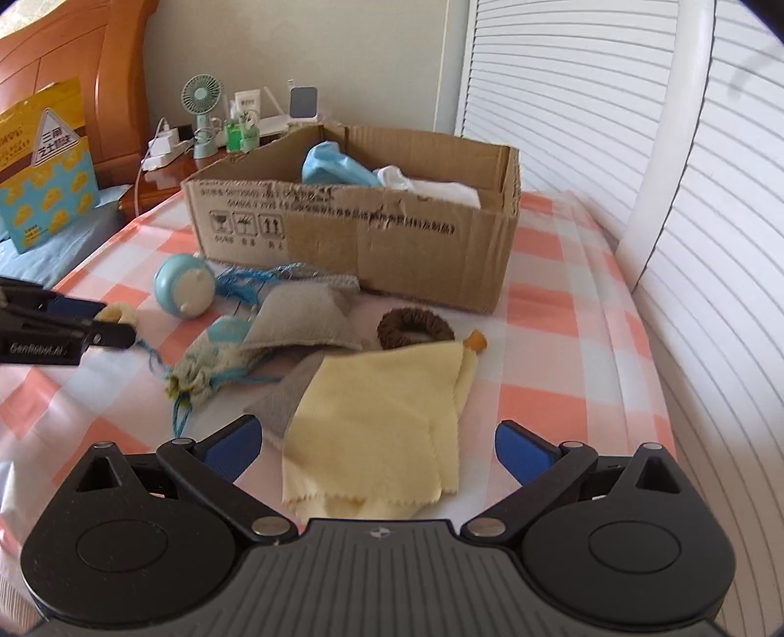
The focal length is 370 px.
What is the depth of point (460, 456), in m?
0.173
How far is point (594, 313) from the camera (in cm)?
26.0
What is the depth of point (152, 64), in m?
0.662
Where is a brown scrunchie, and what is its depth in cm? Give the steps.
Position in the image: (414, 327)
Edges: (377, 331), (445, 320)
Size in pixels = sqrt((445 - 377)^2 + (331 - 320)^2) = 69 px
Real size: about 4.5 cm
Distance = focal length * real size / size in pixels = 370 * 4.5 / 69 = 24.1 cm
